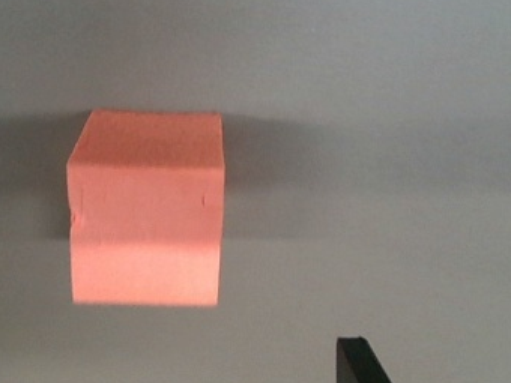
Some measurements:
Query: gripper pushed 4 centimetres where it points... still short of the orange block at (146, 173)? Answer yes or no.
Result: Yes.
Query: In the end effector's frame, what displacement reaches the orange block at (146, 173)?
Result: You'd move 1.1 centimetres to the left, 4.0 centimetres up and 6.0 centimetres forward.
